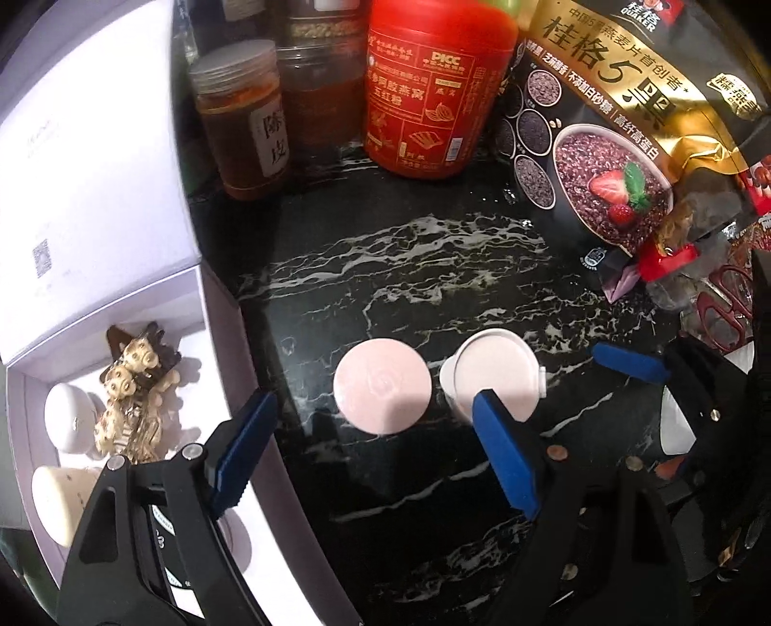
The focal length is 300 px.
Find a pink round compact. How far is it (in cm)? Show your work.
Pixel: (381, 385)
Edges: (333, 386), (431, 386)
Span in the image = 431 - 333 = 98 px
Actual span ≈ 5.0 cm
Depth = focal length · actual span / span in the image = 300 · 5.0 / 98 = 15.3 cm
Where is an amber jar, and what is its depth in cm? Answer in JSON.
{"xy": [236, 83], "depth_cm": 12.1}
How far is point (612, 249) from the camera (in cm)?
17.2
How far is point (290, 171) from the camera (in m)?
0.217
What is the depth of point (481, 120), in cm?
18.0
